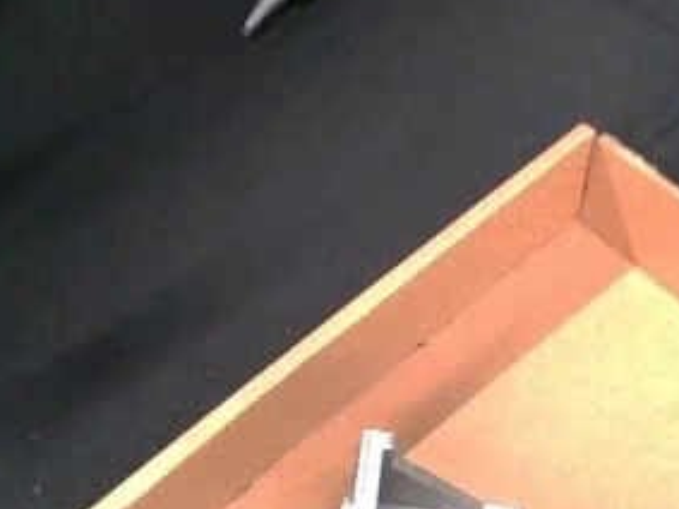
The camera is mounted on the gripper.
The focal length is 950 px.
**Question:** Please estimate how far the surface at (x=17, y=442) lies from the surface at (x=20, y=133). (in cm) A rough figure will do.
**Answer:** Taking depth into account, the surface at (x=17, y=442) and the surface at (x=20, y=133) are 12 centimetres apart.

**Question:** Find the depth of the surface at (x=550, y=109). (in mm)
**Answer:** The distance from the camera to the surface at (x=550, y=109) is 324 millimetres.

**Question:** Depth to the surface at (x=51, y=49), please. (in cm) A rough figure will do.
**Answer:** In this image, the depth of the surface at (x=51, y=49) is roughly 35 centimetres.

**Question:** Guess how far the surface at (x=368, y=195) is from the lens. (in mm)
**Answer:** The distance between the lens and the surface at (x=368, y=195) is 312 millimetres.

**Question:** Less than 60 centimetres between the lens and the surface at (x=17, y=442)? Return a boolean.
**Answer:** True

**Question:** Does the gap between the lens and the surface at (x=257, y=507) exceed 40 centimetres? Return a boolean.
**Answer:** False

